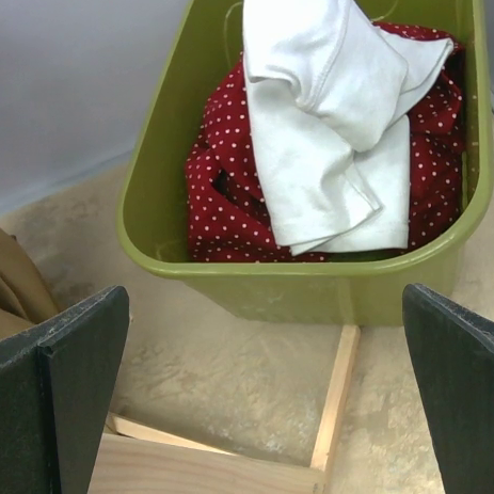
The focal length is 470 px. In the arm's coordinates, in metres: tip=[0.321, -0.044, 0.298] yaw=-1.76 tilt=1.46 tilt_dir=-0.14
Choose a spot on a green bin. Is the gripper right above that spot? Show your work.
Green bin: pixel (340, 291)
Where the gripper would land: (389, 439)
Gap right in the image ≈ -0.006 m
Gap up in the image ≈ 0.076 m
Image right, in the arm's axes = (cos(yaw), sin(yaw)) = (cos(-1.76), sin(-1.76)) = (-0.188, -0.982)
Image up, in the arm's axes = (-sin(yaw), cos(yaw)) = (0.982, -0.188)
Move = gap right · image right + gap up · image up = -0.006 · (-0.188, -0.982) + 0.076 · (0.982, -0.188) = (0.076, -0.008) m
New position = tip + move = (0.321, -0.044) + (0.076, -0.008) = (0.397, -0.052) m
Length of the move = √(0.076² + (-0.008)²) = 0.076 m
Lined up (within 0.02 m)? 0.076 ≥ 0.02, so no
